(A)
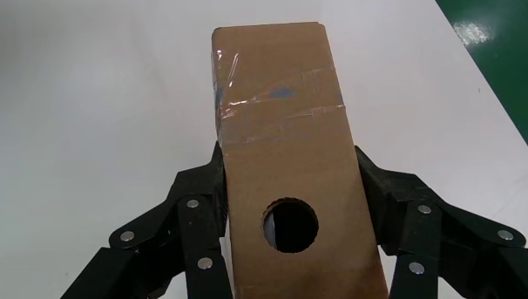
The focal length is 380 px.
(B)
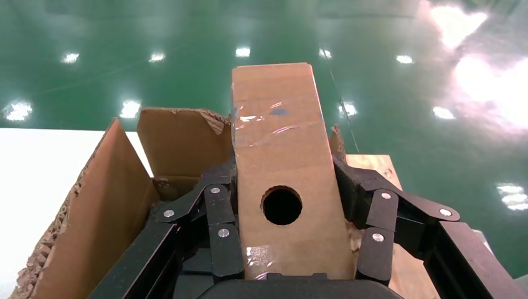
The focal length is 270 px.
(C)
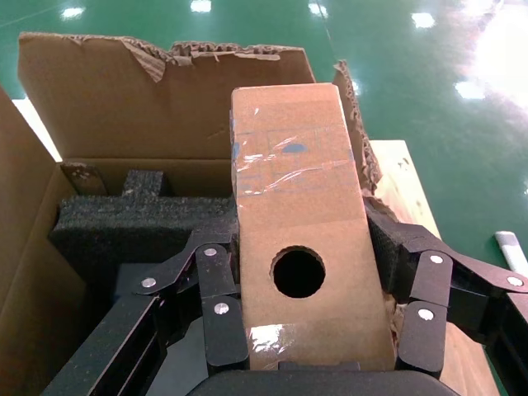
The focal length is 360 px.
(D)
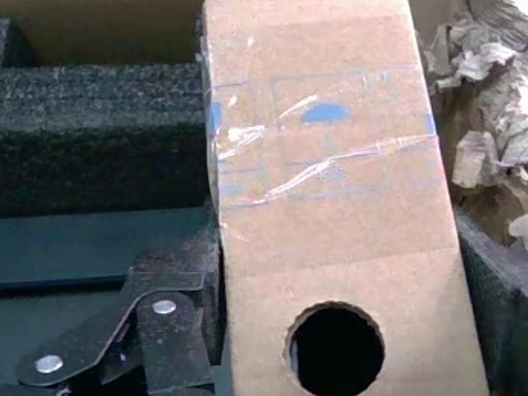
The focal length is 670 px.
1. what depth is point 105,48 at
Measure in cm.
39.1 centimetres.
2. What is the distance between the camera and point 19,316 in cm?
37.0 centimetres.
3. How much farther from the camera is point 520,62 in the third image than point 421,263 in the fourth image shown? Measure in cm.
178.0 centimetres.
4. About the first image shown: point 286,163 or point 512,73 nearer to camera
Point 286,163.
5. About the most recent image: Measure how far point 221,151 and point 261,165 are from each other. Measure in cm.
0.9 centimetres.
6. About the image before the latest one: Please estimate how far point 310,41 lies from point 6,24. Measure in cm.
135.0 centimetres.
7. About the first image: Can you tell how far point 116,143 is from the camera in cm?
37.5 centimetres.
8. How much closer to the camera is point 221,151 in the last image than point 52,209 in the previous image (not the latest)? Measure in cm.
24.2 centimetres.
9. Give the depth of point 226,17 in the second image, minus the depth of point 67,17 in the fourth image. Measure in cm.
189.5 centimetres.
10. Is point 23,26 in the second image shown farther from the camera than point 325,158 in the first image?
Yes.
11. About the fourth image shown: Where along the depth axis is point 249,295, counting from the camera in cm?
13.1 centimetres.
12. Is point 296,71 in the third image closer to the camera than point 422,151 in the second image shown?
Yes.
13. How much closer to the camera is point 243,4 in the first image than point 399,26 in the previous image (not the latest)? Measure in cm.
149.1 centimetres.
